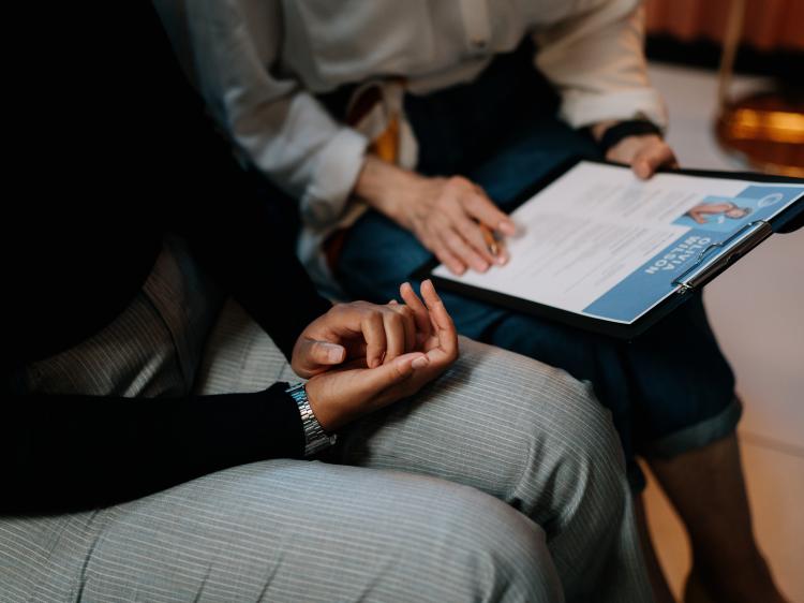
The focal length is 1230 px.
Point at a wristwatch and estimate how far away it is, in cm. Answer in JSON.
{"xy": [310, 423], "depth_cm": 103.5}
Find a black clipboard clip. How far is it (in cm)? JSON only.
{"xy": [723, 255], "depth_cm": 103.9}
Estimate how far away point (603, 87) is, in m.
1.38
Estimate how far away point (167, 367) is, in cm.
110.4
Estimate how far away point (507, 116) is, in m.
1.42
